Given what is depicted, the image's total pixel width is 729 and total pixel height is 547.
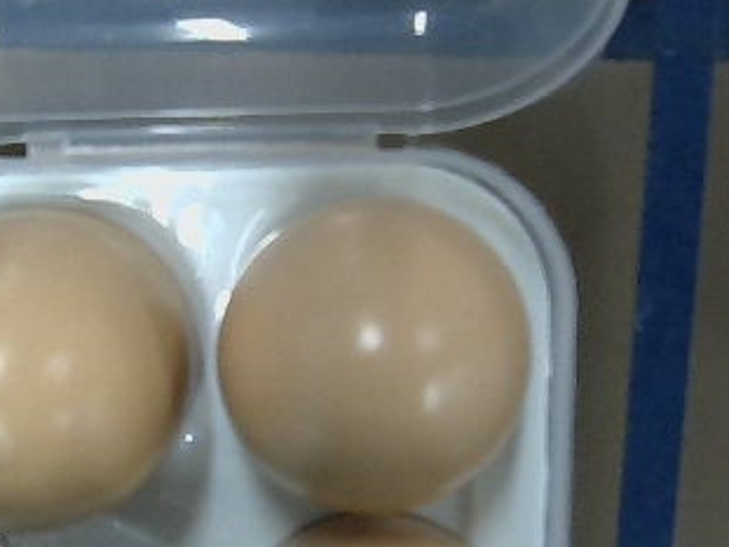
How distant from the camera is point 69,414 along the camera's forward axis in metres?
0.129

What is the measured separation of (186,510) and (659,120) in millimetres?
100

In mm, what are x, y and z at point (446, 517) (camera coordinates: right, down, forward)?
(12, 36, 160)

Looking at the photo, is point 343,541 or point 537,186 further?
point 537,186

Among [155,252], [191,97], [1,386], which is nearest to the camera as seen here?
[1,386]

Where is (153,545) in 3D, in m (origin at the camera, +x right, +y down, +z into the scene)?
(-0.033, 0.042, 0.164)

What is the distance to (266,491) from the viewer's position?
0.159m

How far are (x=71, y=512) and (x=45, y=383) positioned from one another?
0.019m

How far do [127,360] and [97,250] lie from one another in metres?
0.016

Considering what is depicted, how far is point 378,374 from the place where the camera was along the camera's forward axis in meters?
0.130

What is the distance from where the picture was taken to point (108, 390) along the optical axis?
0.432 ft

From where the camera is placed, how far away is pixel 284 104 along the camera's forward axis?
0.585 feet

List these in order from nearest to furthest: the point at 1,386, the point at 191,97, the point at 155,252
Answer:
the point at 1,386
the point at 155,252
the point at 191,97

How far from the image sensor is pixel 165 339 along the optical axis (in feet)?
0.458

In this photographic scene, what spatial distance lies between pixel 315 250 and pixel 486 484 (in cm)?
4.8

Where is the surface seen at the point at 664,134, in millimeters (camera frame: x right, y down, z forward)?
(49, -23, 185)

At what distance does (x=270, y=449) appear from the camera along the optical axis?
0.137 m

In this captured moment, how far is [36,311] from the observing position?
130 millimetres

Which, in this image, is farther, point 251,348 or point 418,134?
point 418,134

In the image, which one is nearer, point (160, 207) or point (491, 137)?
point (160, 207)

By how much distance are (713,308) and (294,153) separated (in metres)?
0.082

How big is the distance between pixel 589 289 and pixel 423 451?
0.216ft

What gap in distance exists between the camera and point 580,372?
0.189 metres
